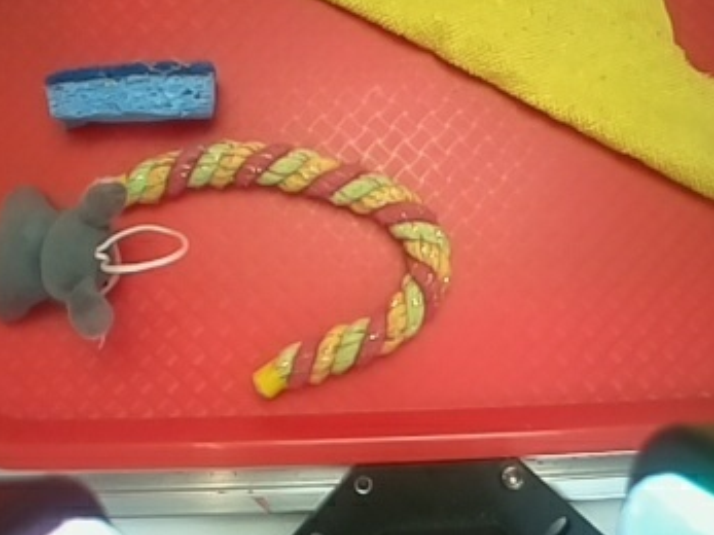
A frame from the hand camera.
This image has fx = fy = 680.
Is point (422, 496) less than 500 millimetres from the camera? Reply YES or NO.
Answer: YES
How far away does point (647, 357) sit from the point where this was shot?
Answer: Roughly 278 millimetres
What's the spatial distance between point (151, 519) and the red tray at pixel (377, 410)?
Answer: Roughly 103 millimetres
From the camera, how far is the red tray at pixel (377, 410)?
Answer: Roughly 277 millimetres
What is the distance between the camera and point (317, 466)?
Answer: Roughly 274 millimetres
